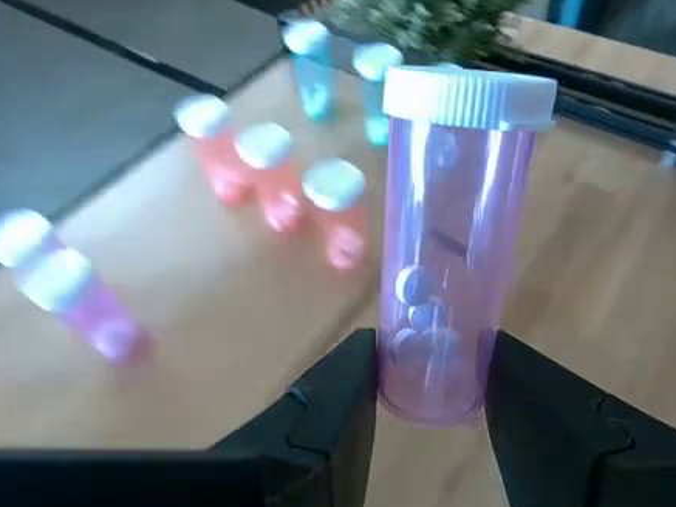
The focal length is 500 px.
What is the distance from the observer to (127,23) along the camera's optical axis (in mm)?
2604

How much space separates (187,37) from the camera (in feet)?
8.070

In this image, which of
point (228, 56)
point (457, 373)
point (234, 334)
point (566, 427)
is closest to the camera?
point (566, 427)

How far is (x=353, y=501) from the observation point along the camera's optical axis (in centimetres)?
7.1

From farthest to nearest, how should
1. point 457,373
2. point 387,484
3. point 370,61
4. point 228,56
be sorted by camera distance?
point 228,56 → point 387,484 → point 370,61 → point 457,373

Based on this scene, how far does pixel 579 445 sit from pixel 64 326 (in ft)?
0.941

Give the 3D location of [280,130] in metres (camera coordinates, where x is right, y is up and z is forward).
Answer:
(-0.029, 0.064, 0.267)

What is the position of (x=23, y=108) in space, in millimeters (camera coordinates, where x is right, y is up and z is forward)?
(-1291, 597, 2224)

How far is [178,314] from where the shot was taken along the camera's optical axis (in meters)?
0.280

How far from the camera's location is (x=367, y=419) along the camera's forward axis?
8.1 cm

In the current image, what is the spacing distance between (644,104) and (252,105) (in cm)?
42.8

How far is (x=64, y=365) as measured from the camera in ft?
0.887

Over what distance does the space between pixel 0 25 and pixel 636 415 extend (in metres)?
3.356

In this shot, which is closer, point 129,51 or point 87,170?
point 87,170

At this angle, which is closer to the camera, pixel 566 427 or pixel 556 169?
pixel 566 427

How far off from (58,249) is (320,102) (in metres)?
0.193

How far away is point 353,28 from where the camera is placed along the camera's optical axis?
48.6 centimetres

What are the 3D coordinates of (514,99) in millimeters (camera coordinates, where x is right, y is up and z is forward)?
(28, 25, 78)

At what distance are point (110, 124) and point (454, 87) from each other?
7.393 ft

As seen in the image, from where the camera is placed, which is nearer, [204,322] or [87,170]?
[204,322]

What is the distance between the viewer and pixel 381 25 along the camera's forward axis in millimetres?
457

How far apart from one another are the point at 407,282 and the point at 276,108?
1.042 feet

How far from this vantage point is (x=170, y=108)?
211.2cm
